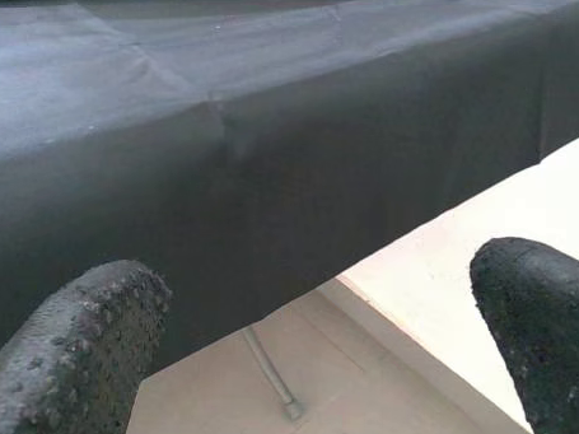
1. Please report how much more distance separates the camera from pixel 353,157 than from pixel 572,420. [inches] Roughly is fine. Don't use digits.
Eight inches
2. Need depth of pixel 425,196 from the camera. [inches] Roughly is fine. Don't use digits.
Thirteen inches
3. If I'm looking through this camera, how far away is pixel 326,209, in inches? Roughly is fine. Don't use digits.
Eleven inches
